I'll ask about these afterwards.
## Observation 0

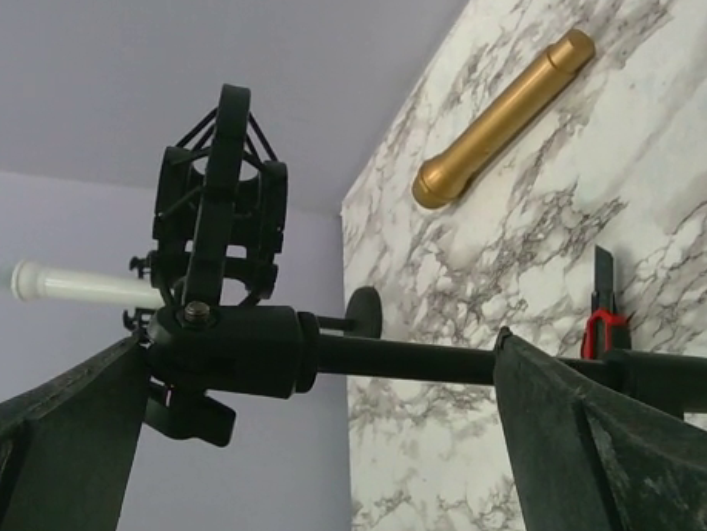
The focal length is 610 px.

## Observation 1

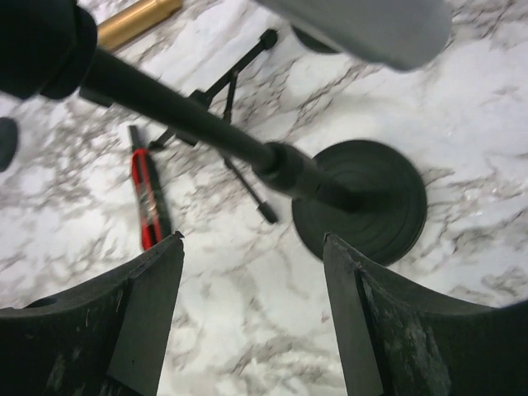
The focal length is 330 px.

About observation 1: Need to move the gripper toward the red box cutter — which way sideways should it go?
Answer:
Left
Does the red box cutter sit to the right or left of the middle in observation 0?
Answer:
Right
